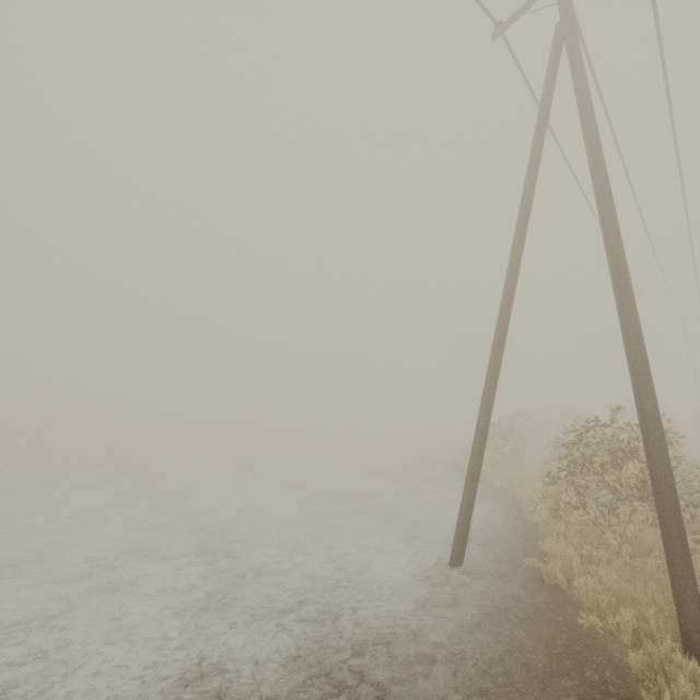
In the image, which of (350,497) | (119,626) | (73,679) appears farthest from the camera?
(350,497)

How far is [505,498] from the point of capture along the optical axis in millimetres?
12992

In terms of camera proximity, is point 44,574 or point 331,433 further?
point 331,433

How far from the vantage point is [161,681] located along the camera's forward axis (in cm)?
445

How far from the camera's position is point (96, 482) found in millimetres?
17141

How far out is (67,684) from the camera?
175 inches

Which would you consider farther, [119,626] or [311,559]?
[311,559]

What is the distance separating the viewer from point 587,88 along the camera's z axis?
6371mm

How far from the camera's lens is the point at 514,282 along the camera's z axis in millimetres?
7082

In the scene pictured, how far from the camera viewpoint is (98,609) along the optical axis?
20.1 ft

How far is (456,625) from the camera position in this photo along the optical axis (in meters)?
5.49

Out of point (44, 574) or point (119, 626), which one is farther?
point (44, 574)

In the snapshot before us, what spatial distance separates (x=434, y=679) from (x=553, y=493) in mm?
5377

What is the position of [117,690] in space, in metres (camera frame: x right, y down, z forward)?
(-2.86, 4.20, 4.31)

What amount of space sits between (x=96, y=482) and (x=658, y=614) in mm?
20932

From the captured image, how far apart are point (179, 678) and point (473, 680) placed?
372cm

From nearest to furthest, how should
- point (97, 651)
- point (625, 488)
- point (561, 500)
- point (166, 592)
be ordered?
point (97, 651) → point (166, 592) → point (625, 488) → point (561, 500)

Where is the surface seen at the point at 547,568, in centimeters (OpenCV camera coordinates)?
(413, 456, 732)

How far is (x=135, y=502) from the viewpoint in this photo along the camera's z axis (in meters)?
13.4
